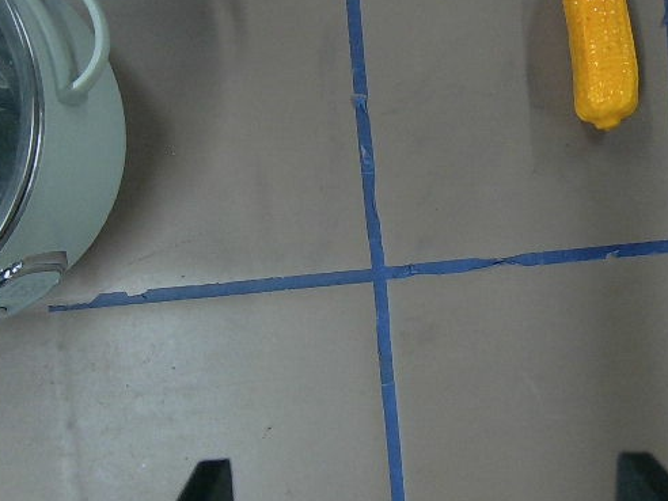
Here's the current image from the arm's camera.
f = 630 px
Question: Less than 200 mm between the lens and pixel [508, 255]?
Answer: nope

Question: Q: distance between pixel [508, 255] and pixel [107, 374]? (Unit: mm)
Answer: That's roughly 314 mm.

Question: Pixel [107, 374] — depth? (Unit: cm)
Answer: Around 48.7 cm.

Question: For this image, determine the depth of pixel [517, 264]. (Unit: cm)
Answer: 46.4 cm, roughly.

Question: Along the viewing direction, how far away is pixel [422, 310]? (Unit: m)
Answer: 0.470 m from the camera.

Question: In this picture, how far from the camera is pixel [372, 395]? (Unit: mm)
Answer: About 477 mm from the camera.

